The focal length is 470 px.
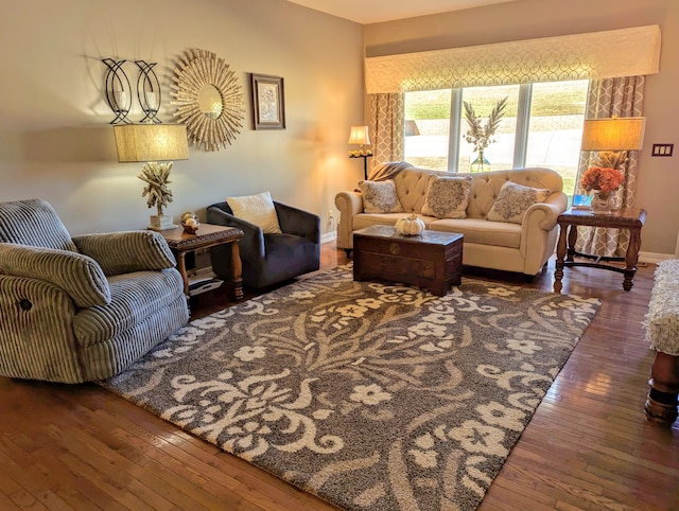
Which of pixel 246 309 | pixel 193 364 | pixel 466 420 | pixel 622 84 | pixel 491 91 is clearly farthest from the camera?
pixel 491 91

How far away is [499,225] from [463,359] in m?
1.91

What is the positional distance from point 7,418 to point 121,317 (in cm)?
66

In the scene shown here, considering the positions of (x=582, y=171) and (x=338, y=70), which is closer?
(x=582, y=171)

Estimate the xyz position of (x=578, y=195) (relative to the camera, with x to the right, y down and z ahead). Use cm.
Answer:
(221, -55, 433)

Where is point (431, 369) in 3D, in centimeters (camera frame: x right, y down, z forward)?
(51, 64, 262)

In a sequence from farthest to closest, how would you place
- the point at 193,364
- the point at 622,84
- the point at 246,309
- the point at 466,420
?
the point at 622,84 > the point at 246,309 > the point at 193,364 > the point at 466,420

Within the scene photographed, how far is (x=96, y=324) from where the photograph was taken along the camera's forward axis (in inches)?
93.9

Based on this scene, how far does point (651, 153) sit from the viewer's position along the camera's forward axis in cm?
454

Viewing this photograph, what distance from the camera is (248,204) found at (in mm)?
4320

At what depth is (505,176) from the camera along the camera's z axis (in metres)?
4.68

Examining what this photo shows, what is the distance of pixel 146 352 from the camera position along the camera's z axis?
2787 mm

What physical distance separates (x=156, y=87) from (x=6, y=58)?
1.05 metres

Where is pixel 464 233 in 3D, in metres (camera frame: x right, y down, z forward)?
(1.15, -0.20, 4.30)

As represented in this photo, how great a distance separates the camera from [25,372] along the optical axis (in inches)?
97.1

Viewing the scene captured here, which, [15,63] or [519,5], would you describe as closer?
[15,63]

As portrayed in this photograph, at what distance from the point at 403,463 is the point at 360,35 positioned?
5.55 meters

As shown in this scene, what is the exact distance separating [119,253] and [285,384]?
1355 mm

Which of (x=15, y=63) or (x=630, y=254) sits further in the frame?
(x=630, y=254)

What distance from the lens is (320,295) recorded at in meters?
3.85

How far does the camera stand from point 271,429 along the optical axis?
2.09 metres

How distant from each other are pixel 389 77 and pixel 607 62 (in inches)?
95.8

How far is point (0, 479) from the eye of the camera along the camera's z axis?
1.82m
